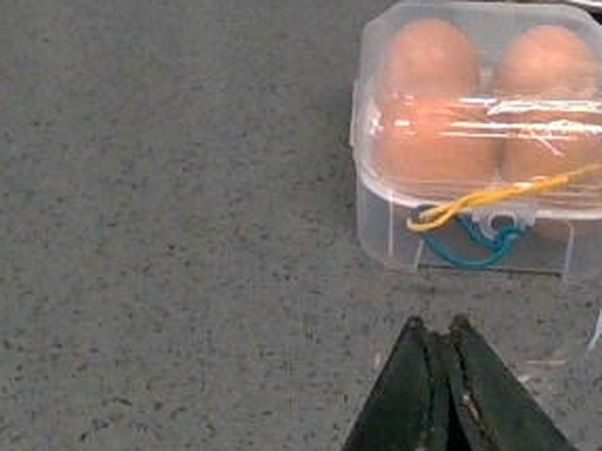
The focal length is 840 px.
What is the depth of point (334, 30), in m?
0.462
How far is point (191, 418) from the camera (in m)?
0.240
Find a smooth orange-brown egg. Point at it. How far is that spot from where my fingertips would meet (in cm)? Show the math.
Where the fingertips would meet: pixel (422, 349), depth ≈ 10.2 cm
Smooth orange-brown egg: pixel (431, 63), depth ≈ 31.1 cm
Forward = object depth − fingertip depth = 31.1 − 10.2 = 20.9 cm
Right of the fingertips ≈ 2.1 cm
Down from the fingertips ≈ -6.2 cm
Total distance = √(forward² + right² + down²) = √(20.9² + 2.1² + (-6.2)²) = 21.9 cm
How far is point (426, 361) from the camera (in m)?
0.088
